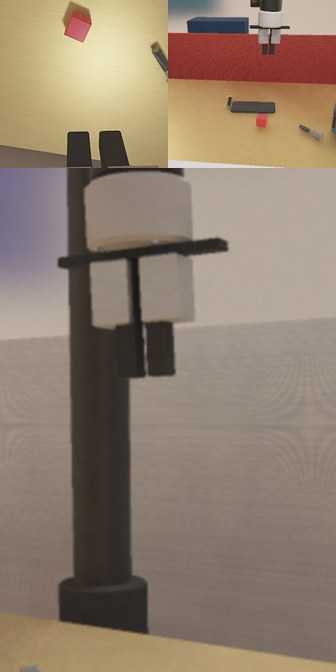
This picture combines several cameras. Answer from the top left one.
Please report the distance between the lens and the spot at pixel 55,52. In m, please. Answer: 0.35 metres
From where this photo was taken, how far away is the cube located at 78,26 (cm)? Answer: 30 centimetres
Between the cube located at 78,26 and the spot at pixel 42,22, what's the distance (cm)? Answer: 6 centimetres
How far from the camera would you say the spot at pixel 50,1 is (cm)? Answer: 31 centimetres
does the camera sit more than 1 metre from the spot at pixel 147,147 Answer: no
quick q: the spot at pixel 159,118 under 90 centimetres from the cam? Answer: yes
